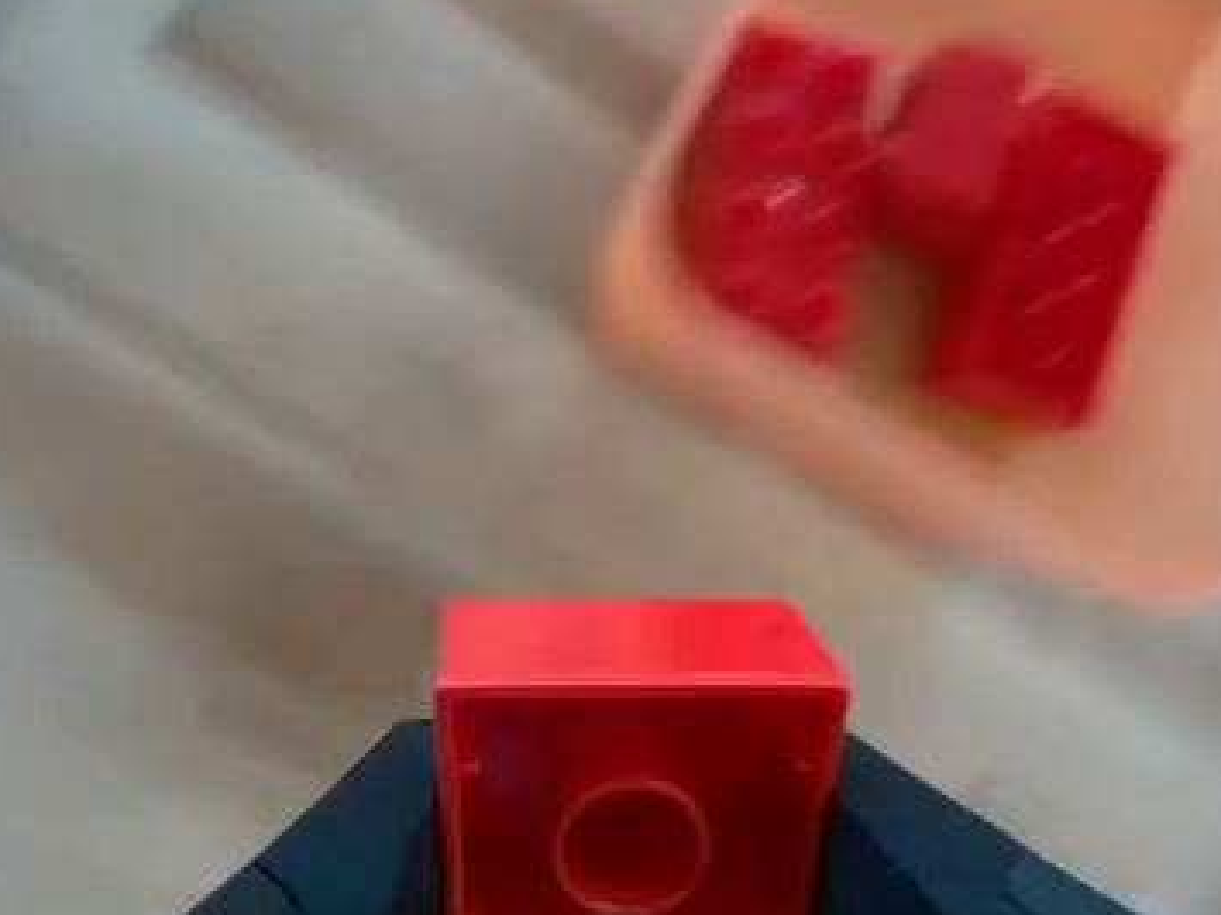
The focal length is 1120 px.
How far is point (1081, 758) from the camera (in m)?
0.262
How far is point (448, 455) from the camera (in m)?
0.230
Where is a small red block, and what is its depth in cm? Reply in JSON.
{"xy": [768, 184], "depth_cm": 21.7}
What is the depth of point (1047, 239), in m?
0.226
